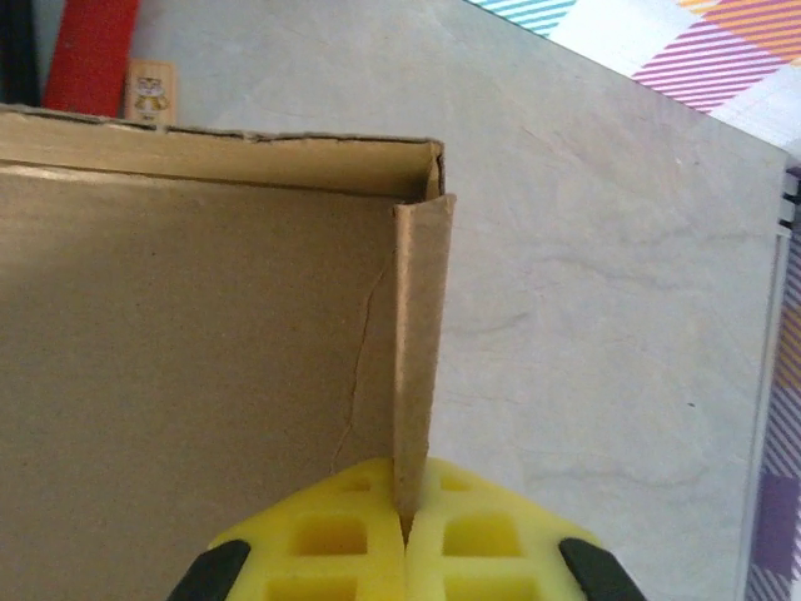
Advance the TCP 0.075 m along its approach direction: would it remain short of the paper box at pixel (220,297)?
no
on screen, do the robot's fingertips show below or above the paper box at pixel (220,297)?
below
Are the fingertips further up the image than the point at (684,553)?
yes
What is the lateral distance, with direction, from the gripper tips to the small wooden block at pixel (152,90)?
left 16.5 cm
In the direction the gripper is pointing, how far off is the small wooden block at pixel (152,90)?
28.6 cm
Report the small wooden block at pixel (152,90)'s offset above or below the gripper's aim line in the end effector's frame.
up 5.5 cm
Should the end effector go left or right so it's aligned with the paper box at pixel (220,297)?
left
